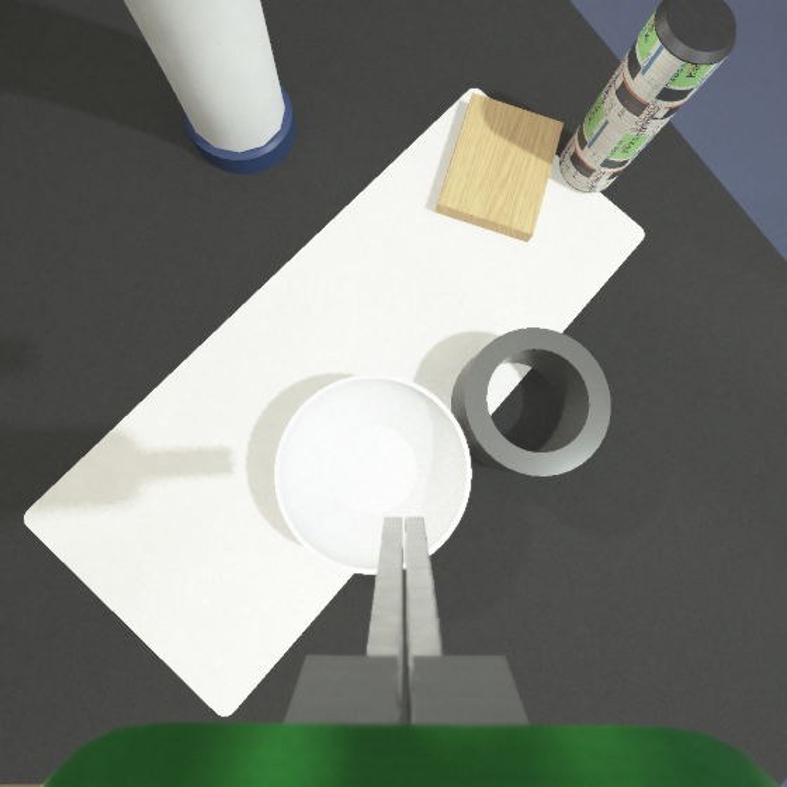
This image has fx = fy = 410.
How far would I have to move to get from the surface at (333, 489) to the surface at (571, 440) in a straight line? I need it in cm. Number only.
18.2
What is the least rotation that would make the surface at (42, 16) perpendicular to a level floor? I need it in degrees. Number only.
90
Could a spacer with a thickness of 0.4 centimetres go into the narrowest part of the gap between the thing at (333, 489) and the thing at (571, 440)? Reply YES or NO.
YES.
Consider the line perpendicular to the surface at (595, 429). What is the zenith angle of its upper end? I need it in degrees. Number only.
0
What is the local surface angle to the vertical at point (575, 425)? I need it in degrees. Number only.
1
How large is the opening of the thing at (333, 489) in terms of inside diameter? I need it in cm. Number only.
13.2
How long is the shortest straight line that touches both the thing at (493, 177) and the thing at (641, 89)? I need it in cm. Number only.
0.8
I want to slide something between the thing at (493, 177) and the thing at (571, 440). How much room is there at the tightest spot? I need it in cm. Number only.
9.4
